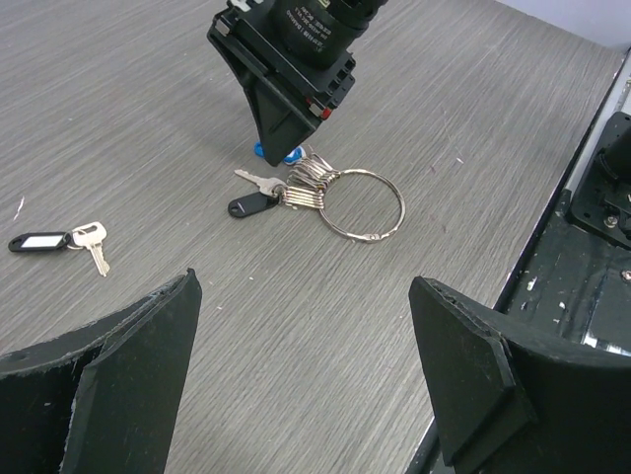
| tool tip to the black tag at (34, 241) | 27.6 cm |
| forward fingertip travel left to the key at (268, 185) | 19.2 cm |
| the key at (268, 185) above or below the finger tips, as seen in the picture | Above |
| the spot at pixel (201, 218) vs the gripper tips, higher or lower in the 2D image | Higher |
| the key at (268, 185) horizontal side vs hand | Left |
